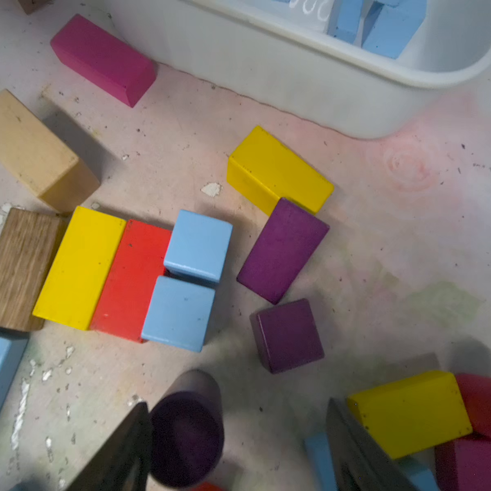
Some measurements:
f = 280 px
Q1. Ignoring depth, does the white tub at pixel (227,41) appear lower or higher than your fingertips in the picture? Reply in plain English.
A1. In the picture, the white tub at pixel (227,41) appears higher than the fingertips.

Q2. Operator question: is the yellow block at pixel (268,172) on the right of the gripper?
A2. Yes.

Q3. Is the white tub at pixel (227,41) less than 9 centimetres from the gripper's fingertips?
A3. No.

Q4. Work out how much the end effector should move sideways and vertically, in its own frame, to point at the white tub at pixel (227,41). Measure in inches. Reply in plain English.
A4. To center the white tub at pixel (227,41) on the tool axis, the gripper moves 0.2 inches to the left and 4.7 inches up.

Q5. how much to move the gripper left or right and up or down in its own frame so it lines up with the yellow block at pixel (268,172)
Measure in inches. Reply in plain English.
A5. To line the gripper up with the yellow block at pixel (268,172) in its own frame, it should move 0.7 inches to the right and 2.2 inches up.

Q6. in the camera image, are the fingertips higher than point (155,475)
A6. Yes.

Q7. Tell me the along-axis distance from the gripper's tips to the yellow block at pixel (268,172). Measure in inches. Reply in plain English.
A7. Counting only the direction the gripper points, the yellow block at pixel (268,172) is ahead of the jaw tips by 3.9 inches.

